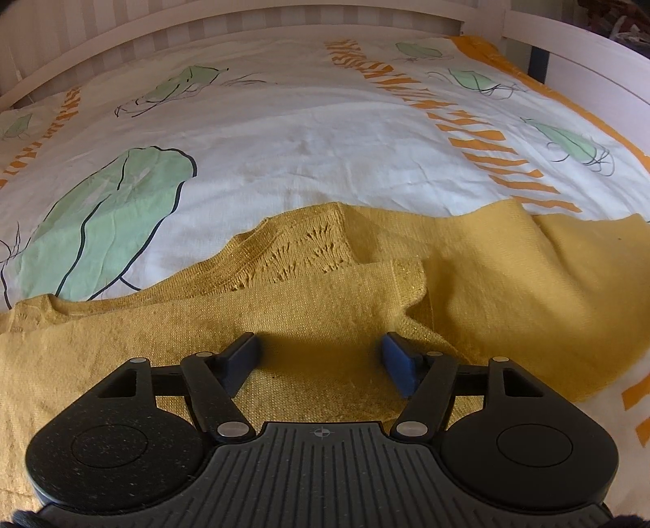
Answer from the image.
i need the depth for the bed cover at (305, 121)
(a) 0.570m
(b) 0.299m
b
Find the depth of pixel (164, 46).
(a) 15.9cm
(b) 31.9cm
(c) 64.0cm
c
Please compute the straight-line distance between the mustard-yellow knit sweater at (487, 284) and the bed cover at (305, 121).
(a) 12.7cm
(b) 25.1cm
b
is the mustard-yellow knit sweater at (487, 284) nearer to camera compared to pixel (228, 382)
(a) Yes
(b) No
b
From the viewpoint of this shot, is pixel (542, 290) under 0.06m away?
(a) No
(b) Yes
a
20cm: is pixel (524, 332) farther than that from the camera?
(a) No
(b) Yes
a
